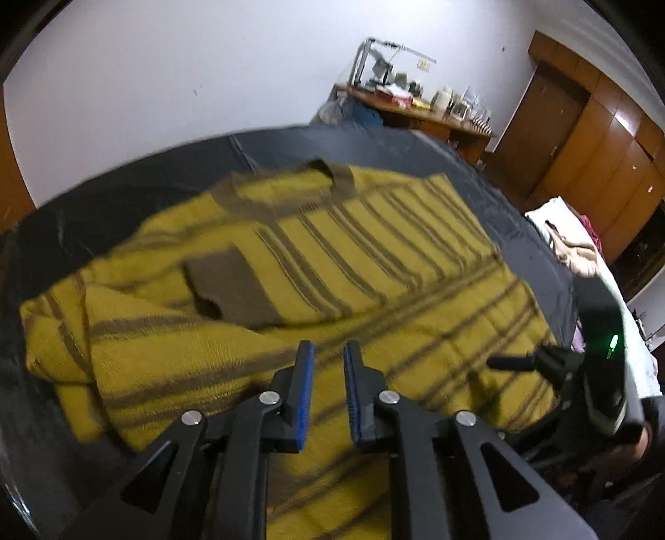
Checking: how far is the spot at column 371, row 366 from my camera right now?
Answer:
19.6 centimetres
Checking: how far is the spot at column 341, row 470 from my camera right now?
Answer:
14.7 centimetres
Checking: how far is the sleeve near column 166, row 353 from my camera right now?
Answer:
13.5 centimetres
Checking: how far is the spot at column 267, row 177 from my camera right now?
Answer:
30.1 centimetres
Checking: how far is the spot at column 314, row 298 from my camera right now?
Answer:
22.1 centimetres
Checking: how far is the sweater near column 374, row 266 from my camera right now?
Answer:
25.7 centimetres
